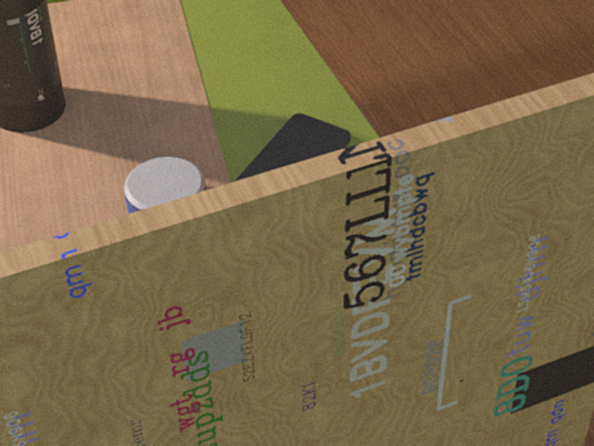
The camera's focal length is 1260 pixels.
| nearer of the spot at (x=67, y=339) and the spot at (x=472, y=81) | spot at (x=67, y=339) |
| lens-to-spot at (x=245, y=177) distance (metres) | 1.4 |
| depth order the spot at (x=350, y=163) vs the spot at (x=9, y=123) - farther | spot at (x=9, y=123) |
| the spot at (x=475, y=118) camera distance (metres) | 0.8 |
| the spot at (x=56, y=118) depth (from camera) (metres) | 1.4 |
